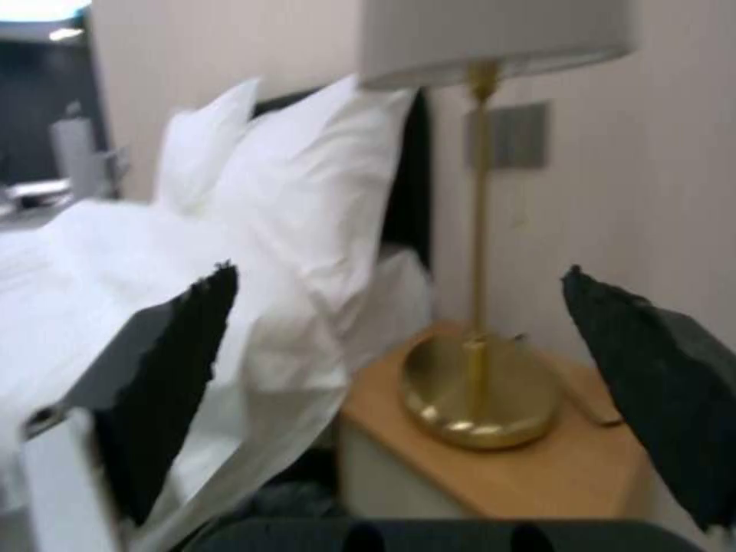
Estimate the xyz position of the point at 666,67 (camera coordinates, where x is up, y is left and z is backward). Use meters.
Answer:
(0.235, -0.445, -0.547)

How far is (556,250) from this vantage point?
70.5 centimetres

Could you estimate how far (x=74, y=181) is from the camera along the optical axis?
3.477 metres

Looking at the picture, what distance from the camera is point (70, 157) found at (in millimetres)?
3465

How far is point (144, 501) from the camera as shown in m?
0.077

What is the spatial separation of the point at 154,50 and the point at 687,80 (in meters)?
2.310

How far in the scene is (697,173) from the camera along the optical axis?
540mm

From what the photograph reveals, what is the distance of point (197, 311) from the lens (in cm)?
10.0

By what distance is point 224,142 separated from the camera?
122.3 cm

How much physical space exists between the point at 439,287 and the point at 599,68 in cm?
46.5

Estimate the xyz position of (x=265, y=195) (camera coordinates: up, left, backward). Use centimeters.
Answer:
(13.8, 22.7, -83.8)

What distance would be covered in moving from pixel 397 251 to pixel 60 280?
66.9 centimetres

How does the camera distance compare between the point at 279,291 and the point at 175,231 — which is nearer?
the point at 279,291

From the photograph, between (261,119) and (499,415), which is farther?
(261,119)

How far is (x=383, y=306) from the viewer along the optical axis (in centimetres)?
80.5

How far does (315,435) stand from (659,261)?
0.583 meters

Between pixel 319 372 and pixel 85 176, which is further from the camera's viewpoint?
pixel 85 176

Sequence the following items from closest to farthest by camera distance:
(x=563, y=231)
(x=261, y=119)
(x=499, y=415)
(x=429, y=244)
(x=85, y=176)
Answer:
(x=499, y=415) < (x=563, y=231) < (x=429, y=244) < (x=261, y=119) < (x=85, y=176)

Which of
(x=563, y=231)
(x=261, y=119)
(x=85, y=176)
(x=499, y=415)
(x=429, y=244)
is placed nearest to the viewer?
(x=499, y=415)

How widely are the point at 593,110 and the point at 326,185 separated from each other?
49.2 centimetres

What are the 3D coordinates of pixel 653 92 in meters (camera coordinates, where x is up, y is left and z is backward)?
(0.212, -0.438, -0.562)

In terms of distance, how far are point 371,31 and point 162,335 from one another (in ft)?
1.367

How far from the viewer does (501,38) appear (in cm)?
32.8
